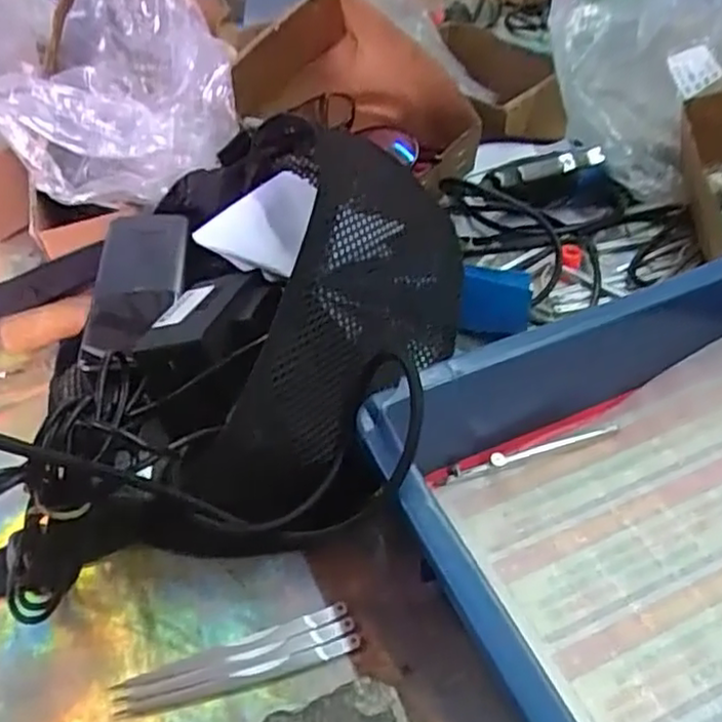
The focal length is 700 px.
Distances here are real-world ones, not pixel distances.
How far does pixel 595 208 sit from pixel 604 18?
0.146 m

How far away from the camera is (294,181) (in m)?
0.436

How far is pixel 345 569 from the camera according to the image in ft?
1.165

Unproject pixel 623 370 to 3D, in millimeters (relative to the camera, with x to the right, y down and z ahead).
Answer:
(147, 5, 395)

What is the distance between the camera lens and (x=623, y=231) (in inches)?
20.52

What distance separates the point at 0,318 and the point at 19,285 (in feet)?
0.098

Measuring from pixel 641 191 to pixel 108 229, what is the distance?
1.217 feet

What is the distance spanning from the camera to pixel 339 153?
0.437 meters

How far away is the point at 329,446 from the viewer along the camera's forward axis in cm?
33.0

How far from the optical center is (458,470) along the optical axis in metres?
0.378

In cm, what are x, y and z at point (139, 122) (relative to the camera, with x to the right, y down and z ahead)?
(-13.8, -14.9, 43.9)

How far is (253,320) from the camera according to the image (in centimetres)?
34.8

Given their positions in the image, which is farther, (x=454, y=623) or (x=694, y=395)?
(x=694, y=395)

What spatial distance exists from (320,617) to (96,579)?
4.50 inches

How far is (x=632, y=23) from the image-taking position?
55.8 cm

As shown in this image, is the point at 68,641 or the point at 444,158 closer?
the point at 68,641

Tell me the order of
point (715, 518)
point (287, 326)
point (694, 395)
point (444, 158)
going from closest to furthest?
point (287, 326) → point (715, 518) → point (694, 395) → point (444, 158)

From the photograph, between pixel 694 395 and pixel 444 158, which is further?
pixel 444 158

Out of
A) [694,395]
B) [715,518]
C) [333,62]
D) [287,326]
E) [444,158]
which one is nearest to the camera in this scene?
[287,326]

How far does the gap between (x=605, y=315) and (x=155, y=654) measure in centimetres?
27.3

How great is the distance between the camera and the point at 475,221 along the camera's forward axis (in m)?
0.528

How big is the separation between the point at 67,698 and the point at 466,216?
39.3cm

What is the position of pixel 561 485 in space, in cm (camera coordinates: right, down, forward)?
(10.6, 6.6, 37.3)
